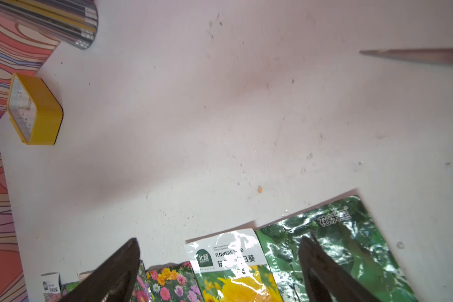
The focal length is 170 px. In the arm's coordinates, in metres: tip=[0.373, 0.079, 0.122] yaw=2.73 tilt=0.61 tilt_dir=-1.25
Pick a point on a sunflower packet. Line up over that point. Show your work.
Sunflower packet: pixel (234, 277)
Where the gripper would land: (263, 194)
Error right in the picture: about -0.036 m
Error up in the picture: about -0.106 m
Picture right, in the arm's axes = (cos(yaw), sin(yaw)) = (cos(2.73), sin(2.73)) = (-0.916, 0.400)
Picture up, in the arm's axes = (-sin(yaw), cos(yaw)) = (-0.400, -0.916)
Move = error right * picture right + error up * picture up = -0.036 * (-0.916, 0.400) + (-0.106) * (-0.400, -0.916) = (0.075, 0.083) m
New position = tip + move = (0.373, 0.079) + (0.075, 0.083) = (0.448, 0.162) m
Distance to move = sqrt(0.075^2 + 0.083^2) = 0.112 m
Lined up to begin with (within 0.02 m)? 0.112 >= 0.02, so no
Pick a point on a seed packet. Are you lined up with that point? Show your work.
Seed packet: pixel (172, 282)
Where the gripper would land: (263, 194)
Error right in the picture: about -0.137 m
Error up in the picture: about -0.145 m
Picture right, in the arm's axes = (cos(yaw), sin(yaw)) = (cos(2.73), sin(2.73)) = (-0.916, 0.400)
Picture up, in the arm's axes = (-sin(yaw), cos(yaw)) = (-0.400, -0.916)
Move = error right * picture right + error up * picture up = -0.137 * (-0.916, 0.400) + (-0.145) * (-0.400, -0.916) = (0.183, 0.078) m
New position = tip + move = (0.373, 0.079) + (0.183, 0.078) = (0.556, 0.157) m
Distance to move = sqrt(0.183^2 + 0.078^2) = 0.199 m
Lined up (within 0.02 m)? 0.199 >= 0.02, so no
